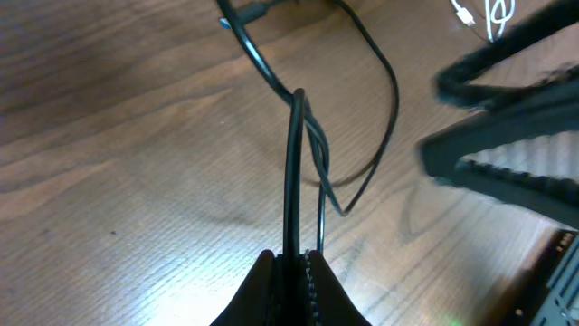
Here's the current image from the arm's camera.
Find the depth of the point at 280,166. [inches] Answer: 10.1 inches.
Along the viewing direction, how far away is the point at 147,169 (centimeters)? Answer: 21.7 centimeters.
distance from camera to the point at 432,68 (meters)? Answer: 0.336 meters.
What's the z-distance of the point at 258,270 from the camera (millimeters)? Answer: 78 millimeters.
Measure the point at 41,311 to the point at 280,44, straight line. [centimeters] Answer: 26.3 centimeters.
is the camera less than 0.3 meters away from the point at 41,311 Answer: Yes.
